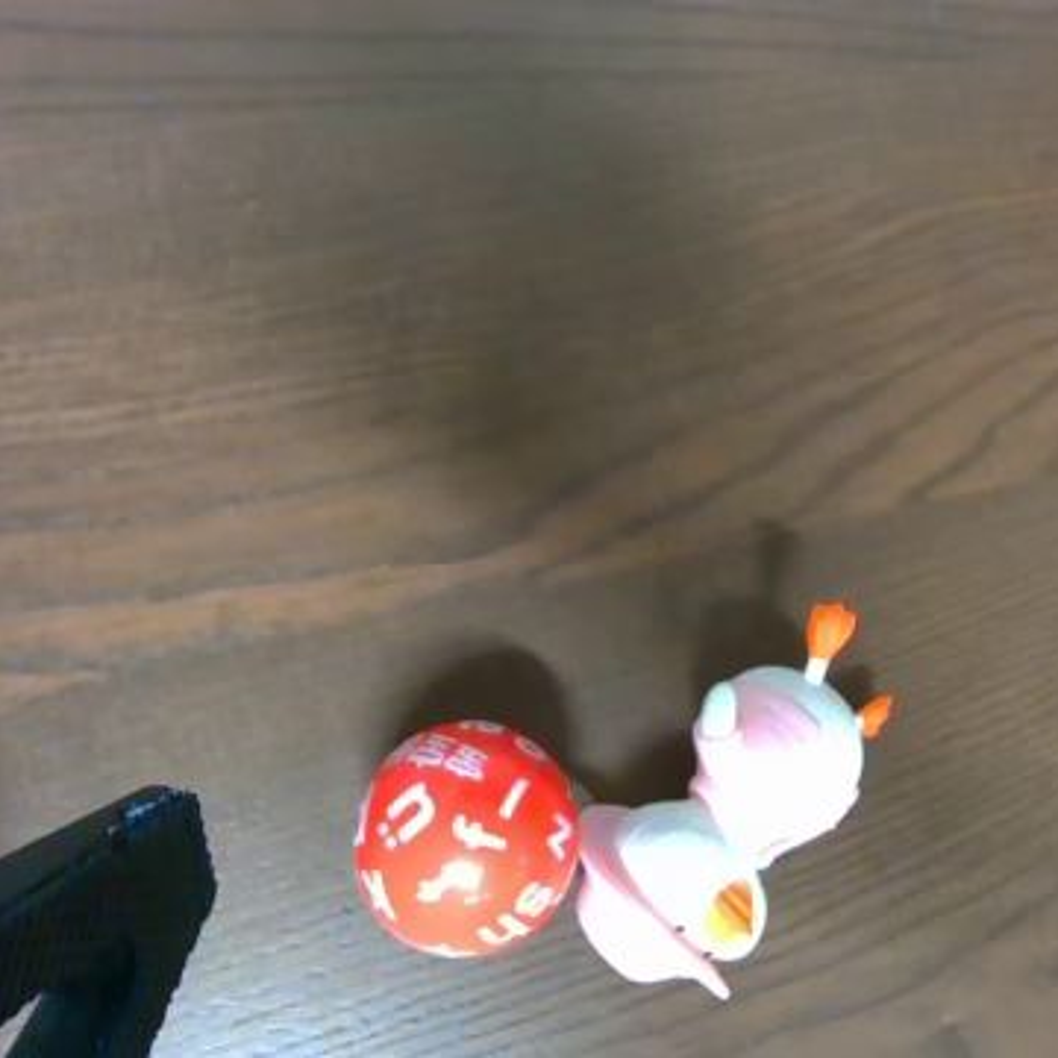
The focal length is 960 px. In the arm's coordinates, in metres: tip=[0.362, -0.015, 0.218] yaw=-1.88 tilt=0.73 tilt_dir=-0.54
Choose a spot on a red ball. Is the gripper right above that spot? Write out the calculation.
Red ball: at (465, 841)
Where the gripper would land: (514, 825)
Gap right in the image ~ -0.012 m
Gap up in the image ~ -0.004 m
Image right, in the arm's axes = (cos(yaw), sin(yaw)) = (cos(-1.88), sin(-1.88)) = (-0.304, -0.953)
Image up, in the arm's axes = (-sin(yaw), cos(yaw)) = (0.953, -0.304)
Move = gap right * image right + gap up * image up = -0.012 * (-0.304, -0.953) + (-0.004) * (0.953, -0.304) = (0.000, 0.013) m
Goal = tip + move = (0.362, -0.015) + (0.000, 0.013) = (0.362, -0.002) m
Distance to move = sqrt(0.000**2 + 0.013**2) = 0.013 m
Lined up (within 0.02 m)? 0.013 < 0.02, so yes
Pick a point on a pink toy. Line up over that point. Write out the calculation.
Pink toy: at (674, 853)
Where the gripper would land: (514, 825)
Gap right in the image ~ 0.048 m
Gap up in the image ~ -0.008 m
Image right, in the arm's axes = (cos(yaw), sin(yaw)) = (cos(-1.88), sin(-1.88)) = (-0.304, -0.953)
Image up, in the arm's axes = (-sin(yaw), cos(yaw)) = (0.953, -0.304)
Move = gap right * image right + gap up * image up = 0.048 * (-0.304, -0.953) + (-0.008) * (0.953, -0.304) = (-0.022, -0.043) m
Goal = tip + move = (0.362, -0.015) + (-0.022, -0.043) = (0.340, -0.058) m
Distance to move = sqrt((-0.022)**2 + (-0.043)**2) = 0.048 m
Already lined up (within 0.02 m)? 0.048 >= 0.02, so no
